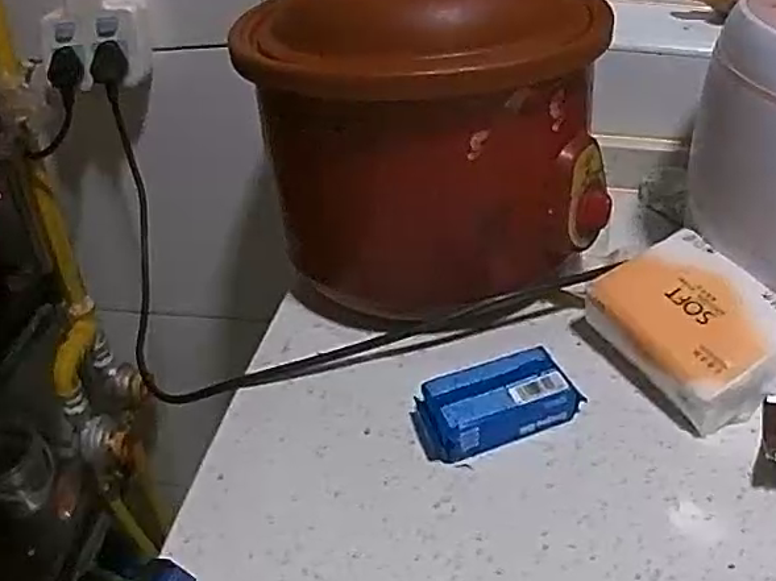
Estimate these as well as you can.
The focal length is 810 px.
Input: Using only one horizontal arrow key, which one, right or left, walks a crosshair from the blue packet seen at x=496, y=402 onto the orange tissue pack?
Output: Right.
Input: Someone behind the camera has a finger on the blue packet seen at x=496, y=402. Should I tell them to slide it right or left to reach the orange tissue pack?
Output: Right.
Input: If only a small patch of counter is free, is the orange tissue pack the worse one to put there rather than the brown clay pot seen at x=427, y=132?
Output: No.
Input: If both were moved onto an empty tray, which would take up less of its surface, the orange tissue pack or the brown clay pot seen at x=427, y=132?
Output: The orange tissue pack.
